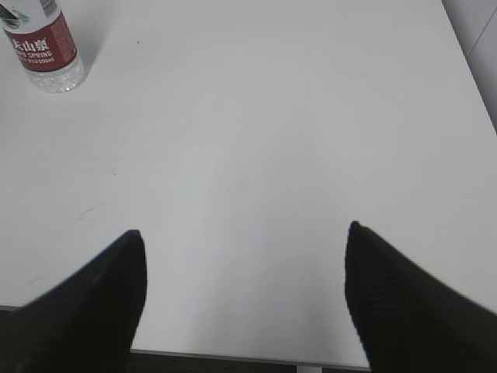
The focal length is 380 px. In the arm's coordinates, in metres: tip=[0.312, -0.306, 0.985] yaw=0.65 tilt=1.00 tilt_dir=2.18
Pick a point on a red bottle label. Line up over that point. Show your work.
Red bottle label: at (45, 50)
Going straight down, the gripper lands at: (225, 352)
Gap right in the image ~ -0.195 m
Gap up in the image ~ 0.287 m
Image right, in the arm's axes = (cos(yaw), sin(yaw)) = (cos(0.65), sin(0.65)) = (0.796, 0.605)
Image up, in the arm's axes = (-sin(yaw), cos(yaw)) = (-0.605, 0.796)
Move = gap right * image right + gap up * image up = -0.195 * (0.796, 0.605) + 0.287 * (-0.605, 0.796) = (-0.329, 0.110) m
Target = tip + move = (0.312, -0.306) + (-0.329, 0.110) = (-0.017, -0.196) m
Length of the move = sqrt((-0.329)**2 + 0.110**2) = 0.347 m
Lined up before moving (within 0.02 m)? 0.347 >= 0.02, so no
